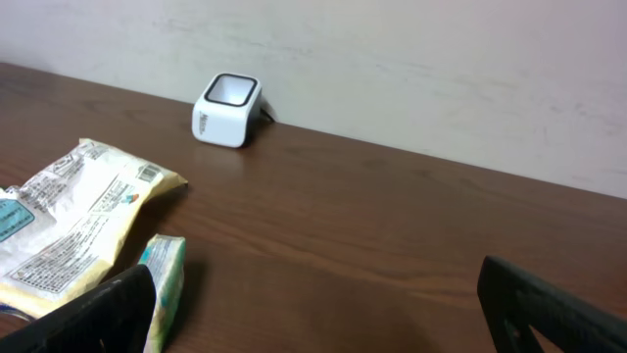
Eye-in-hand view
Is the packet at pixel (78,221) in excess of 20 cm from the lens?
Yes.
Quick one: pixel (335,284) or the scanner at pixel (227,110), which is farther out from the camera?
Farther: the scanner at pixel (227,110)
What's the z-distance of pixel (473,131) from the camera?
It's roughly 57.0 cm from the lens.
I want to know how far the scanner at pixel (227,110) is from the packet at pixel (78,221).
My estimate is 26.6 cm.
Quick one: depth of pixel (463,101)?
Depth: 54.9 cm.
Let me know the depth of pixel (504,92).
About 53.0 cm from the camera.
